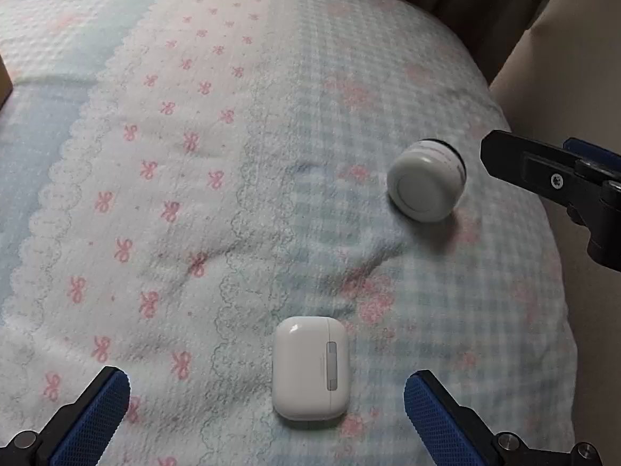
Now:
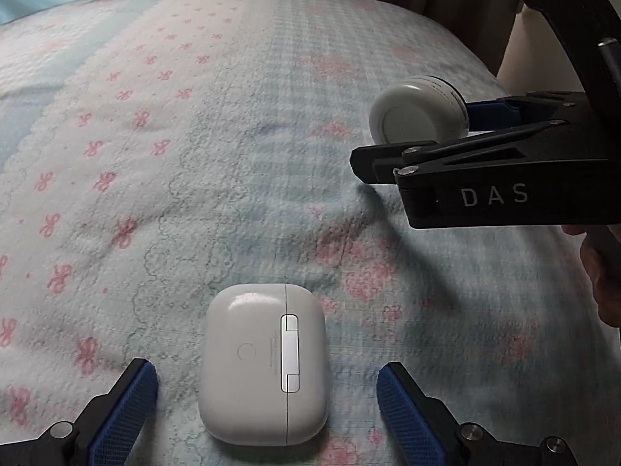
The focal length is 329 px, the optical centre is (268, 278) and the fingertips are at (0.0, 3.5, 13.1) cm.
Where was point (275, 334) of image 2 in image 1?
[322, 355]
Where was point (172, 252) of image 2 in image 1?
[241, 284]
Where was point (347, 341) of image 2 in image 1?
[359, 352]
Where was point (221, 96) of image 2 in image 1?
[262, 124]
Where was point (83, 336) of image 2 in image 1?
[178, 351]
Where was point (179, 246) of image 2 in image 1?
[246, 280]
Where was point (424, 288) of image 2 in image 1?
[410, 317]
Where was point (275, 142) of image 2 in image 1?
[311, 183]
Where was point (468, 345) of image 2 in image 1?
[433, 357]
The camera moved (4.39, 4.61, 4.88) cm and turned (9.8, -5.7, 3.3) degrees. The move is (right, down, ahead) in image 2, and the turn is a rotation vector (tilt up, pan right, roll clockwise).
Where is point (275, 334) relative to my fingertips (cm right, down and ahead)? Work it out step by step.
Same point in image 1: (322, 355)
Lens distortion: small
Corrected for the turn = (322, 355) rotated by (-9.8, 5.7, -3.3) degrees = (367, 415)
Disparity in x = 367 - 275 = 92 px
Pixels from centre = 367 - 268 = 99 px
Depth = (focal length × move right - pixels from centre × move ahead) / disparity = (329 × 4.39 - 99 × 4.88) / 92 = (1444.31 - 483.12) / 92 = 961.19 / 92 = 10.4 cm
Right of the camera = (x - centre x) × depth / focal length = (275 - 268) × 10.4 / 329 = 0.2 cm
Down from the camera = (y - centre y) × depth / focal length = (334 - 278) × 10.4 / 329 = 1.8 cm
From the fingertips = (right, down, depth) - fingertips = (0.2, 1.8, 10.4) - (0.0, 3.5, 13.1) = (0.2, -1.7, -2.7) cm
Between the fingers? no
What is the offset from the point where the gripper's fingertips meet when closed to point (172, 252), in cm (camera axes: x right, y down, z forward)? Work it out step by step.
Same point in image 1: (241, 284)
Lens distortion: small
Corrected for the turn = (241, 284) rotated by (-9.8, 5.7, -3.3) degrees = (276, 342)
Disparity in x = 276 - 172 = 104 px
Pixels from centre = 276 - 268 = 8 px
Depth = (focal length × move right - pixels from centre × move ahead) / disparity = (329 × 4.39 - 8 × 4.88) / 104 = (1444.31 - 39.04) / 104 = 1405.27 / 104 = 13.5 cm
Right of the camera ≈ -4.1 cm
Down from the camera ≈ -1.1 cm
From the fingertips = (right, down, depth) - fingertips = (-4.1, -1.1, 13.5) - (0.0, 3.5, 13.1) = (-4.1, -4.6, 0.4) cm
Between the fingers? no
